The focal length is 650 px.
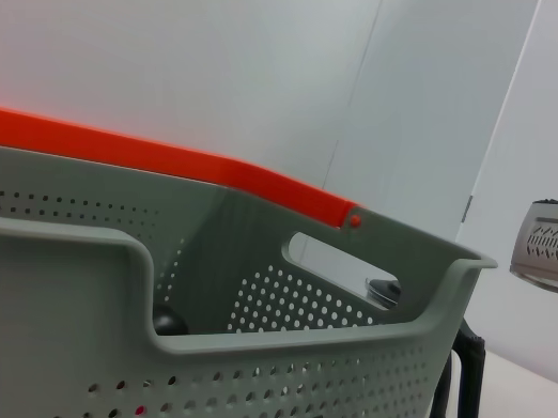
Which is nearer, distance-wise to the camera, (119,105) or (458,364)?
(119,105)

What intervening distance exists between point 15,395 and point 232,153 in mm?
398

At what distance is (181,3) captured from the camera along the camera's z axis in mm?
487

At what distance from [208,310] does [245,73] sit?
0.669 feet

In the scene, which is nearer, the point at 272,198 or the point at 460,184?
the point at 272,198

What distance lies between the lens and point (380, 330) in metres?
0.309

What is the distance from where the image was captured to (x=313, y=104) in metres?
0.635

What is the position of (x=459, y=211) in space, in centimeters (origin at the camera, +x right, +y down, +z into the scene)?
(26.7, 0.3, 97.4)

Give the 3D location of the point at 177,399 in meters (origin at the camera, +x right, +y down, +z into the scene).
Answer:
(-0.036, 0.068, 0.234)

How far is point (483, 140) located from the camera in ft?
3.161

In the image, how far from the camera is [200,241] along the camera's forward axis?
0.540 metres

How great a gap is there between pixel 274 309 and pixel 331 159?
221mm

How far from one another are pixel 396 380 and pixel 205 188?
9.63 inches

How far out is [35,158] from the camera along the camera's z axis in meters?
0.430

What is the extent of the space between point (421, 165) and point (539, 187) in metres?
0.219

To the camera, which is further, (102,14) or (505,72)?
(505,72)

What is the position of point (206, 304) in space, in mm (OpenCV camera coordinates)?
(-60, 79, 542)

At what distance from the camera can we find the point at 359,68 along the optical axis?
0.672m

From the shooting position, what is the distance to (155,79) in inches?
19.35

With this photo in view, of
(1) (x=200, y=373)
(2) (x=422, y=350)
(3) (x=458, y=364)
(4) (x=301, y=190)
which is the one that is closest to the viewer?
(1) (x=200, y=373)

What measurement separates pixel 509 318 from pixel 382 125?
0.401 meters

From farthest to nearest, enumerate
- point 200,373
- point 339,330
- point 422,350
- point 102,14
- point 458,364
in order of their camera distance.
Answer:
point 458,364
point 102,14
point 422,350
point 339,330
point 200,373

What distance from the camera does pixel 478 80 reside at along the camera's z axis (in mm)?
881
